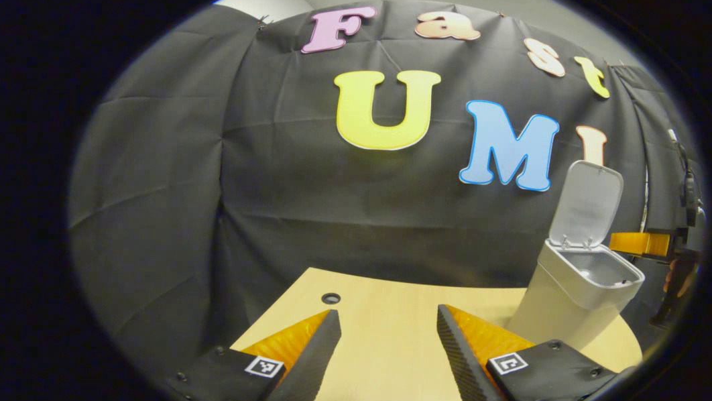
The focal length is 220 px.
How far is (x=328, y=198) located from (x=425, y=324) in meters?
0.54

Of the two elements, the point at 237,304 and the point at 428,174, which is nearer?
the point at 428,174

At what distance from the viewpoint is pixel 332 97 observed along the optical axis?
679 millimetres

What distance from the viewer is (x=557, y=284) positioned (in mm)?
215

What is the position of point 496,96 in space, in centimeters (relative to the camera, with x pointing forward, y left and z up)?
(53.8, -46.0, 42.9)

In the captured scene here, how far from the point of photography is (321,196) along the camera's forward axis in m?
0.74

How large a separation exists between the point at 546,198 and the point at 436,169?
455mm

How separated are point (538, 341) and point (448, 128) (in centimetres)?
69.9

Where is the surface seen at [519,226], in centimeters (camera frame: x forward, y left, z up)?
(59.6, -58.1, -9.2)

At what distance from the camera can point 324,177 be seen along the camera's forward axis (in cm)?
72.3

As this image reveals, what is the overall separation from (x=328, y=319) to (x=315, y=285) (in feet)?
1.86

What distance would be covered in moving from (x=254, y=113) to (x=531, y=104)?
1063 mm

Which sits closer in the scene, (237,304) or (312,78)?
(312,78)

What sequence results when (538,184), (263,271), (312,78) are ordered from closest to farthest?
(538,184), (312,78), (263,271)

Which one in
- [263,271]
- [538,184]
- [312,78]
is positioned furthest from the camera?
[263,271]

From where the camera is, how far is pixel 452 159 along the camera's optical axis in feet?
2.04

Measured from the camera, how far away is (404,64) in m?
0.60

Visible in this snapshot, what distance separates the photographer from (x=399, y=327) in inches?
17.23

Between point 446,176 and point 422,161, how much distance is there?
0.10 metres

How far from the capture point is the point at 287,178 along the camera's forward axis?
754mm

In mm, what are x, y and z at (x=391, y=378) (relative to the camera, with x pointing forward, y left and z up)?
(276, -55, -395)

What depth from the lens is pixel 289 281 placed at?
0.83m
